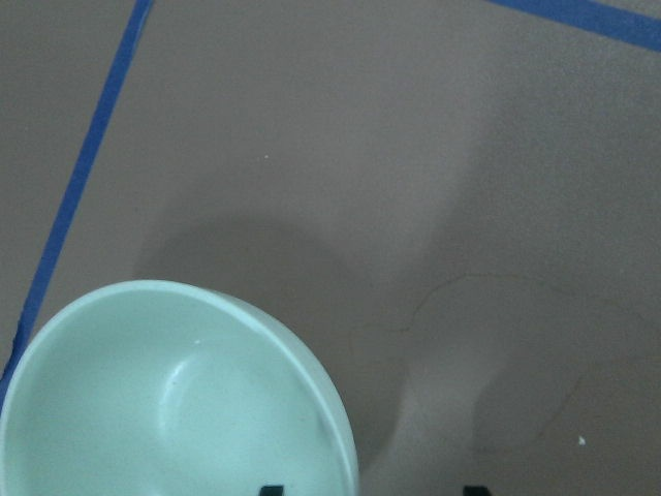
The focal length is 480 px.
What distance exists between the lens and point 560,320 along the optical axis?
172 mm

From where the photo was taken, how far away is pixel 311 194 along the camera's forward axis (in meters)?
0.20

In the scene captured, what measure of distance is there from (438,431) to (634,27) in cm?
16.2

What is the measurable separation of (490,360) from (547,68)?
0.357 feet

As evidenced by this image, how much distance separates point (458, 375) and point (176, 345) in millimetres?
114

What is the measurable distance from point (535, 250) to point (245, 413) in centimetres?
13.4

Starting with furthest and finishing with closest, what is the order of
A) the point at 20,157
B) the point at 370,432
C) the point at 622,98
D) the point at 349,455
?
the point at 20,157 → the point at 370,432 → the point at 622,98 → the point at 349,455

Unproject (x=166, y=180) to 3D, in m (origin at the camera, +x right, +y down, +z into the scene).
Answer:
(-0.075, -0.030, 0.218)

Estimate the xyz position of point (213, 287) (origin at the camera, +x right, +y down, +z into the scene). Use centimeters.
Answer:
(-5.2, 1.8, 21.2)

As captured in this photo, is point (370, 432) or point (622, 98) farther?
point (370, 432)

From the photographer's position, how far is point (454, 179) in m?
0.18

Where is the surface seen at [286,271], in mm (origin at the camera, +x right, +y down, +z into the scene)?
(-19, 11, 202)

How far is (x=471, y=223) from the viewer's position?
0.18 metres

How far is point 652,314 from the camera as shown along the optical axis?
164 mm

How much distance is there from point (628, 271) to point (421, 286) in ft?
0.23

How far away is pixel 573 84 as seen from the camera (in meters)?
0.17

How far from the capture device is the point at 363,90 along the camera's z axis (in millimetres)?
191

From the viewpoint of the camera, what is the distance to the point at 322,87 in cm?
19.6

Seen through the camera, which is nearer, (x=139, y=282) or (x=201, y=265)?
(x=139, y=282)

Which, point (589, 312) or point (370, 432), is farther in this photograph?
point (370, 432)

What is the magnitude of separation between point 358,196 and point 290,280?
0.149 ft

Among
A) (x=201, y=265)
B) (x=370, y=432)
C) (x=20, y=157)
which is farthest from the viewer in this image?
(x=20, y=157)

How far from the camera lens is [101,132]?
0.23 meters
